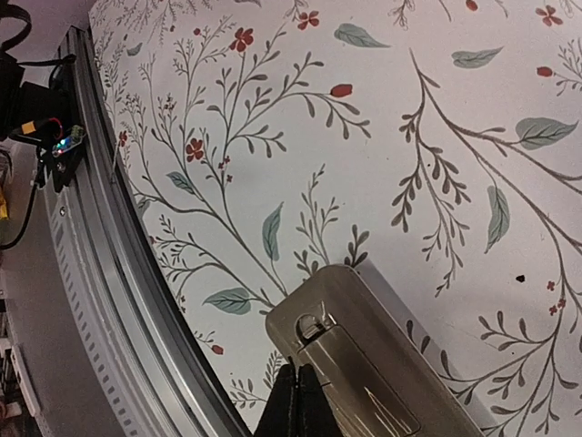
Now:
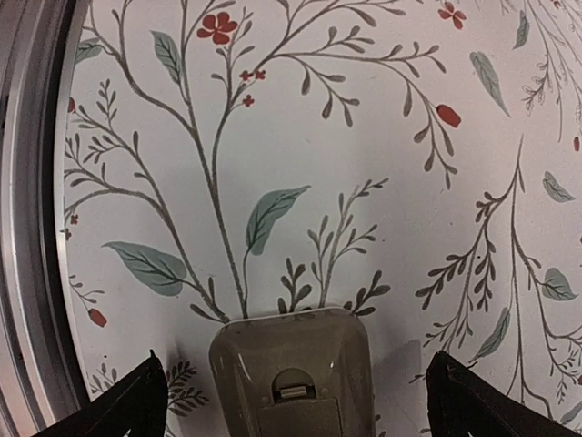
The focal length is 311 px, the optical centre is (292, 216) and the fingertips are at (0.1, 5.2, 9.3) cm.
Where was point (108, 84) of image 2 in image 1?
[163, 216]
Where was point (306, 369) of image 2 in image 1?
[309, 312]
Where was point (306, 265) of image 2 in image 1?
[306, 249]
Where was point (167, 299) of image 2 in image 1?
[246, 315]
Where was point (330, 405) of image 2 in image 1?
[337, 331]
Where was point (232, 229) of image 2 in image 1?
[257, 253]
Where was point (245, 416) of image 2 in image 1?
[293, 360]
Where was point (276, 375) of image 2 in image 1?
[296, 326]
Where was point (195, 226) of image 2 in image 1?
[240, 263]
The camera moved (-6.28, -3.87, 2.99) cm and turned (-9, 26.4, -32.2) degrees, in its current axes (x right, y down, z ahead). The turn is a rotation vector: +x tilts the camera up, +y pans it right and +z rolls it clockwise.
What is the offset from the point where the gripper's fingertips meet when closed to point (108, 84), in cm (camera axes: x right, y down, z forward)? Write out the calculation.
Same point in image 1: (163, 216)
Lens distortion: too large to triangulate
Depth by eye ~ 10.1 cm
Right of the camera ~ -7.3 cm
Down from the camera ~ -5.3 cm
From the fingertips = (right, down, depth) - fingertips = (-7.3, -5.3, 10.1) - (0.1, 5.2, 9.3) = (-7.4, -10.5, 0.8) cm
Between the fingers? no
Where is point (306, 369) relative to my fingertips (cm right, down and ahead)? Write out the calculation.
Same point in image 1: (309, 312)
Lens distortion: large, but it mostly cancels out here
Without the rotation = (309, 312) rotated by (9, -26.4, 32.2) degrees = (121, 222)
Parallax in x = 121 - 306 = -185 px
Pixels from centre = 121 - 292 = -171 px
Depth = (focal length * move right - pixels from centre * move ahead) / parallax = (311 * (-6.28) - (-171) * 2.99) / (-185) = (-1953.08 - (-511.29)) / (-185) = -1441.79 / (-185) = 7.8 cm
Right of the camera ~ 0.4 cm
Down from the camera ~ 4.2 cm
From the fingertips = (right, down, depth) - fingertips = (0.4, 4.2, 7.8) - (0.1, 5.2, 9.3) = (0.3, -1.0, -1.5) cm
Between the fingers? maybe
